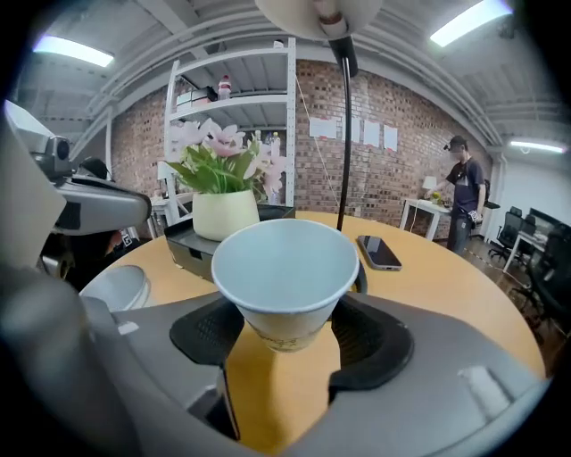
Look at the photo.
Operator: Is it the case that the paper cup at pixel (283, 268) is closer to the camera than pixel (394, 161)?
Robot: Yes.
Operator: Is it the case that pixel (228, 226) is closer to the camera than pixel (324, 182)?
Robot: Yes.
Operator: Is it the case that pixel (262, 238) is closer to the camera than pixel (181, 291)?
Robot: Yes.
